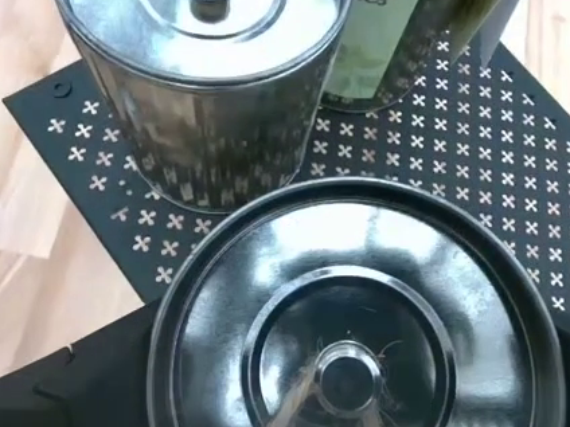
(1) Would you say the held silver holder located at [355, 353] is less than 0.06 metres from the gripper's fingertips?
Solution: yes
